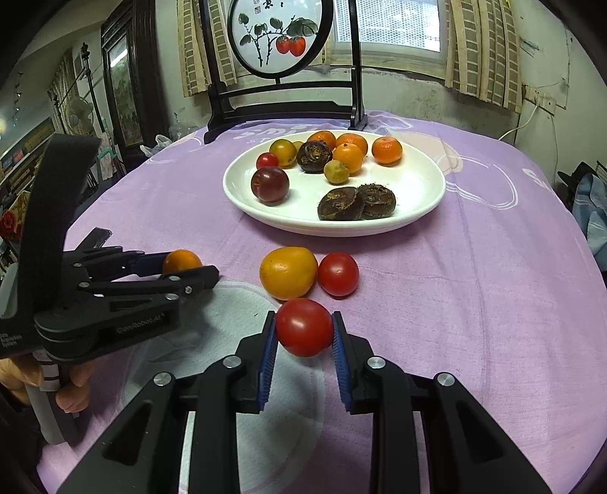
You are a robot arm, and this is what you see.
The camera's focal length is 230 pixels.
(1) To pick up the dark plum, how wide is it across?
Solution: 0.038 m
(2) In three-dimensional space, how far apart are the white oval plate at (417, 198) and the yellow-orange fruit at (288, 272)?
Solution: 0.172 m
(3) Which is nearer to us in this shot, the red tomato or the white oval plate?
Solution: the red tomato
